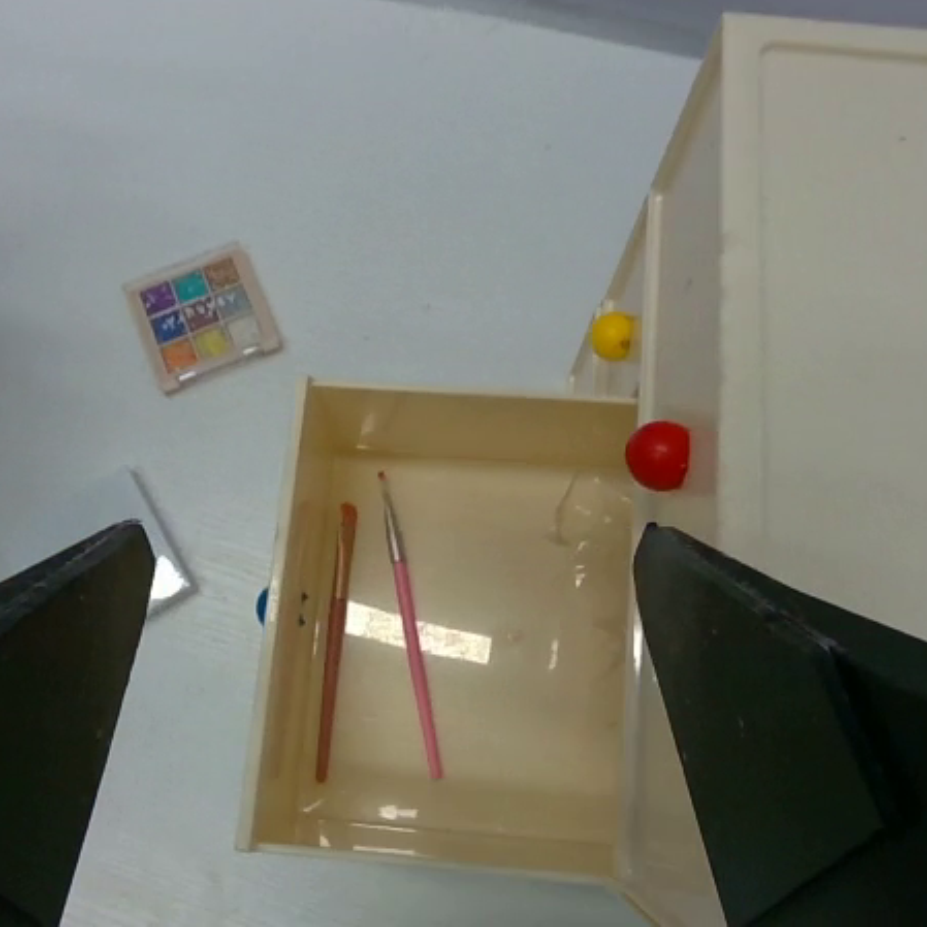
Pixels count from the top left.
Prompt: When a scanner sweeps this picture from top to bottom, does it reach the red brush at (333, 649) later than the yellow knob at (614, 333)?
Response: Yes

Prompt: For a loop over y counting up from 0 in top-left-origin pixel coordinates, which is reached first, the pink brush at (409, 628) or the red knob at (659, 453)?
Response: The red knob

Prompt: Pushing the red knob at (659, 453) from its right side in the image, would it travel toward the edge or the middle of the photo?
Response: The middle

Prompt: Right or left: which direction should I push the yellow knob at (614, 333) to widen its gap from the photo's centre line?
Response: Right

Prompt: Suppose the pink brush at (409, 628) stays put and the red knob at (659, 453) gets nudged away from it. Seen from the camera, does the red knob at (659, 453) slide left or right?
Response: Right

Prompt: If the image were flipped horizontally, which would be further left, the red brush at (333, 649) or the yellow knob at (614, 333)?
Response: The yellow knob

